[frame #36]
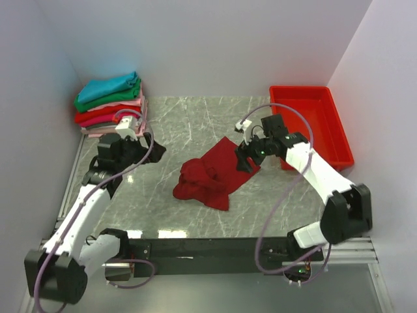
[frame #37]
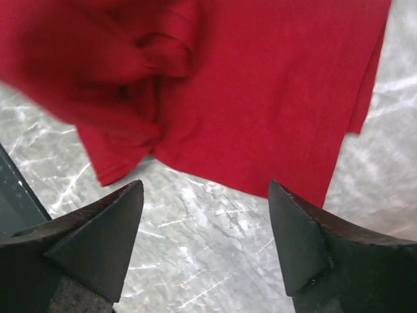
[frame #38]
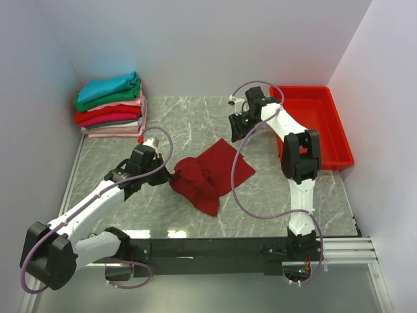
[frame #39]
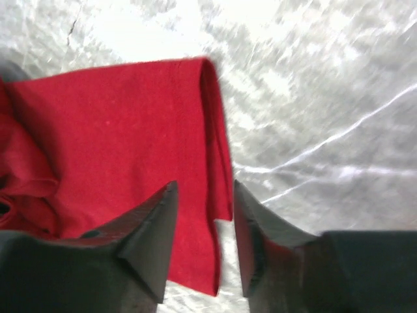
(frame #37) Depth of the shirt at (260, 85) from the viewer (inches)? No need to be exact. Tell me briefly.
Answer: Looks like 10 in.
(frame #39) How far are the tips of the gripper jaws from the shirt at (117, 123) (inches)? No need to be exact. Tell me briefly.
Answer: approx 4 in
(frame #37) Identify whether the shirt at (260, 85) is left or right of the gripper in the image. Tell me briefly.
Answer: Right for the shirt at (260, 85).
